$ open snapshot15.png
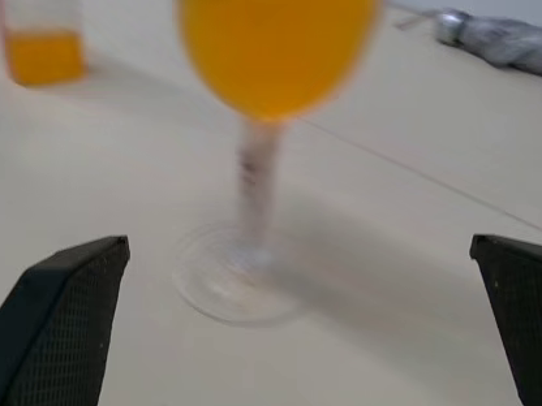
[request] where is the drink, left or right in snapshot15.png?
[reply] left
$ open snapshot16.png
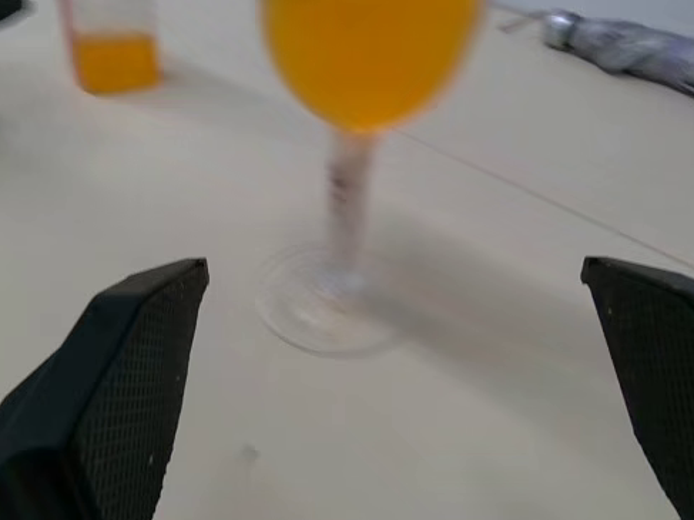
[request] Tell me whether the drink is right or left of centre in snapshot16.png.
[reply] left
